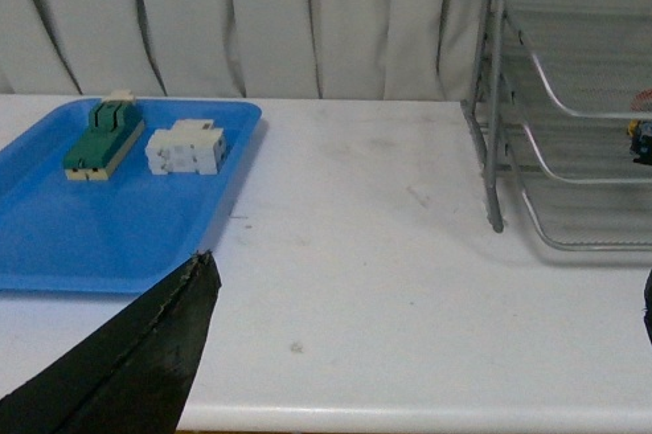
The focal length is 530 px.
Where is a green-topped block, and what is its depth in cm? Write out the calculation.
Location: (102, 142)
Edges: (74, 181), (131, 101)
Span in pixels = √((131 − 74)² + (181 − 101)²) = 98 px
True span ≈ 11.4 cm
Depth = focal length × true span ÷ span in pixels = 530 × 11.4 ÷ 98 = 61.7 cm
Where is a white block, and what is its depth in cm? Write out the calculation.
Location: (187, 150)
Edges: (146, 147), (225, 147)
Span in pixels = 225 − 146 = 79 px
True span ≈ 8.2 cm
Depth = focal length × true span ÷ span in pixels = 530 × 8.2 ÷ 79 = 55.0 cm
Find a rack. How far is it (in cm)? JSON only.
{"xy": [495, 87], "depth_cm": 49.8}
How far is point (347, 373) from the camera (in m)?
0.372
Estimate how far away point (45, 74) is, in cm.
71.0
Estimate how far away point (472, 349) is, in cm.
39.2
